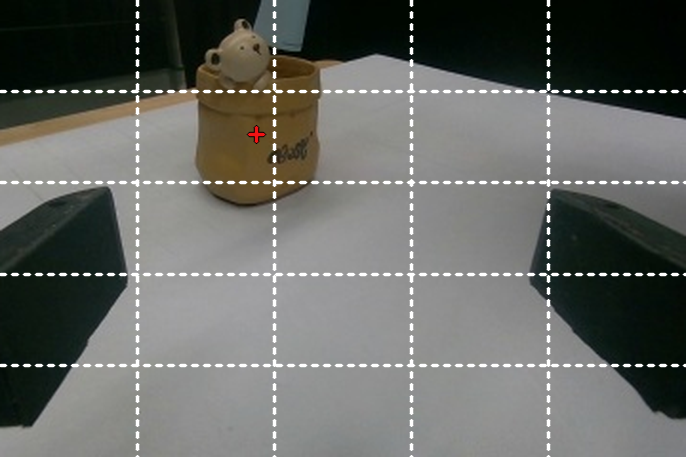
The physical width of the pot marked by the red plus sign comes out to 73 mm.
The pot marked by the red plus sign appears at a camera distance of 241 mm.
